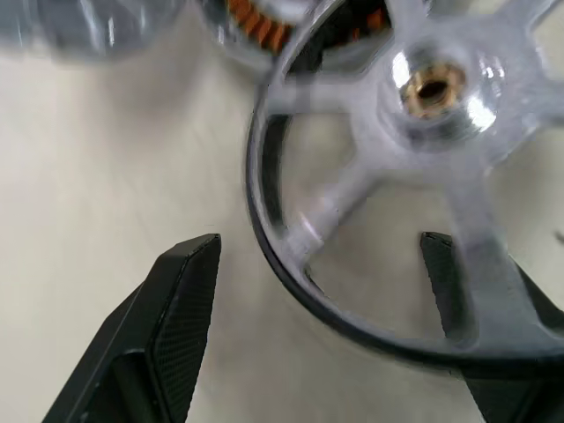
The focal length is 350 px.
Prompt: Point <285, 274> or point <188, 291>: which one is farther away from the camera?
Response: Point <285, 274>.

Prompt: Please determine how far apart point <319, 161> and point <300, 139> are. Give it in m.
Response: 0.011 m.

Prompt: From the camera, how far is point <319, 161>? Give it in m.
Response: 0.103 m.

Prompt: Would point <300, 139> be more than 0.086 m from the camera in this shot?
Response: Yep.

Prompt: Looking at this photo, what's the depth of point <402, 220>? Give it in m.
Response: 0.101 m.

